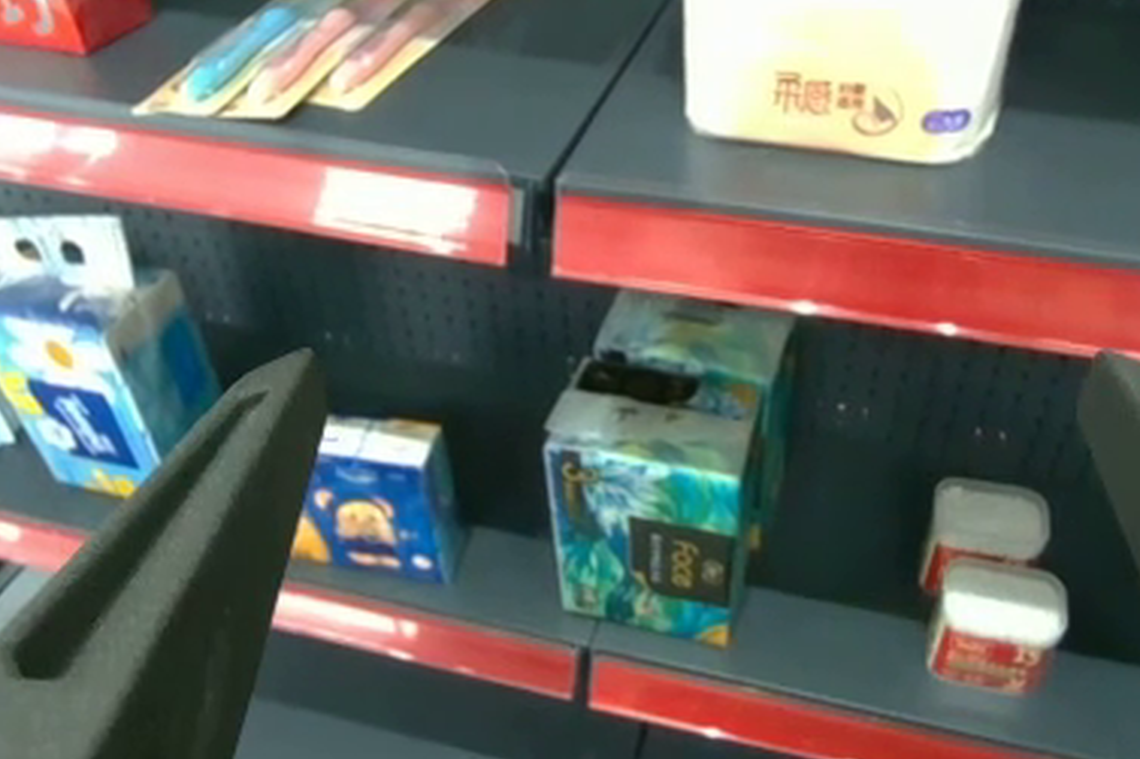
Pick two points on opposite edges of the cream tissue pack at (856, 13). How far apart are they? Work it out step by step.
Real span ≈ 15.2 cm
Opposite edges: (684, 13), (1014, 13)
Apparent span = 1014 - 684 = 330 px
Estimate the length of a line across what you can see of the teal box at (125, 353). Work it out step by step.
Real span ≈ 15.9 cm
Opposite edges: (19, 415), (189, 317)
Apparent span = √((189 - 19)² + (415 - 317)²) = 196 px
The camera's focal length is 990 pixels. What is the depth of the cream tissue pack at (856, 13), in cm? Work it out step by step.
Depth = focal length · real span / apparent span = 990 · 15.2 / 330 = 45.6 cm
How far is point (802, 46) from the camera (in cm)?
47.1
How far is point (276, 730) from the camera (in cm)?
103.7
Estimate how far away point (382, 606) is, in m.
0.757
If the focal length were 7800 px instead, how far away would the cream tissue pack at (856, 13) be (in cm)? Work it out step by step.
Depth = focal length · real span / apparent span = 7800 · 15.2 / 330 = 359.3 cm
